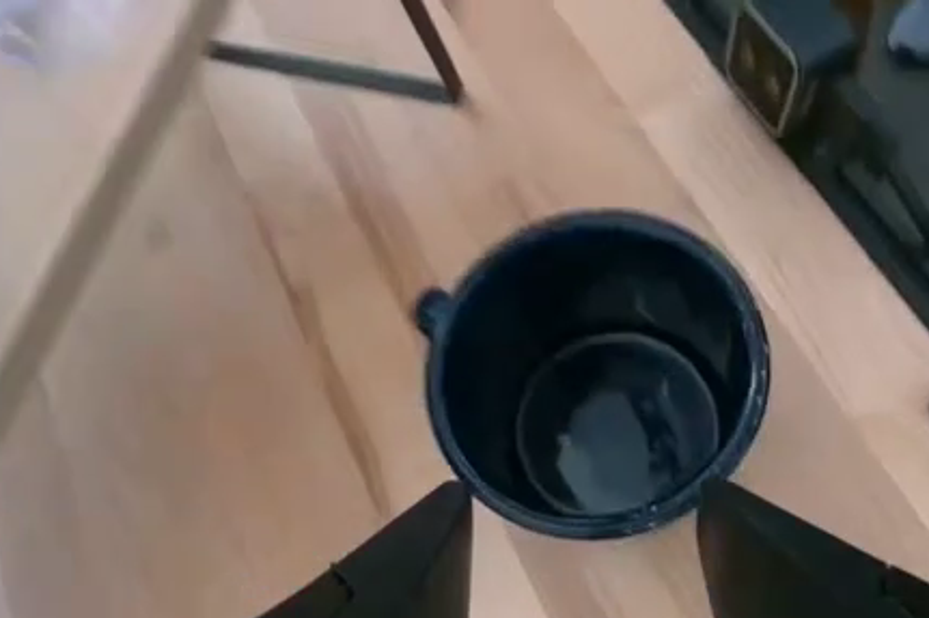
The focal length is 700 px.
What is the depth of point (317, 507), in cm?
31.1
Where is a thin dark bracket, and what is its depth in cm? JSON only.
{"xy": [287, 63], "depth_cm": 38.9}
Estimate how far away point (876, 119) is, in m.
0.259
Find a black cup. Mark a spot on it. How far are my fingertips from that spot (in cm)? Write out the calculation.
Where the fingertips would meet: at (589, 516), depth ≈ 11.0 cm
Black cup: at (598, 356), depth ≈ 29.0 cm
Forward = object depth - fingertip depth = 29.0 - 11.0 = 18.0 cm
Right of the fingertips ≈ 2.0 cm
Down from the fingertips ≈ -3.5 cm
Straight-line distance = sqrt(forward^2 + right^2 + down^2) = sqrt(18.0^2 + 2.0^2 + (-3.5)^2) = 18.4 cm
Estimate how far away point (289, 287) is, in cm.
34.7
